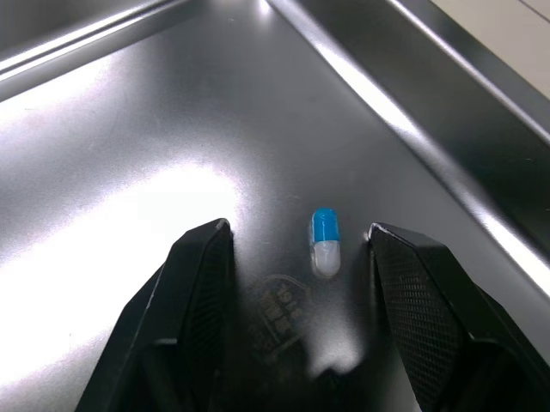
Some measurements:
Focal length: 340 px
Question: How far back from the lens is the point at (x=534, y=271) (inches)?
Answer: 4.0 in.

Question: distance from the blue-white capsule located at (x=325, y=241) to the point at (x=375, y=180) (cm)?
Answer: 3.0 cm.

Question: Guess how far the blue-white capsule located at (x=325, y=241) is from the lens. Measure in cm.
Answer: 10.0 cm.

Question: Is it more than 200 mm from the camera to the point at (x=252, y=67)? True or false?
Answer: False.

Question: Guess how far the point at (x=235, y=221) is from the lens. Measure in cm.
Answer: 10.6 cm.

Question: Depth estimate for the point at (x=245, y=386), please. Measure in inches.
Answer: 3.5 in.

